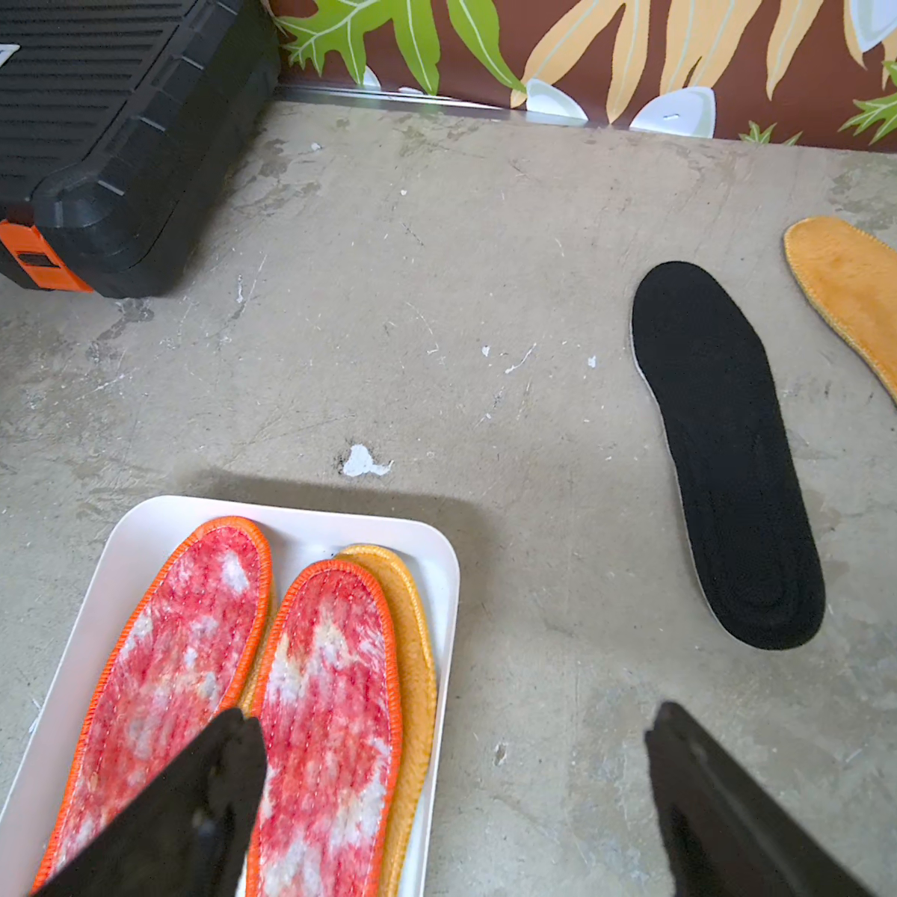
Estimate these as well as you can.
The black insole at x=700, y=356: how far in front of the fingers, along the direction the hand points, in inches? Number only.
9.9
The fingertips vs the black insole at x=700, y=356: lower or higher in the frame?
lower
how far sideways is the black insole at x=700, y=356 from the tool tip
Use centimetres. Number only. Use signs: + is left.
-16.1
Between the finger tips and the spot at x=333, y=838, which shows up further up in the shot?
the finger tips
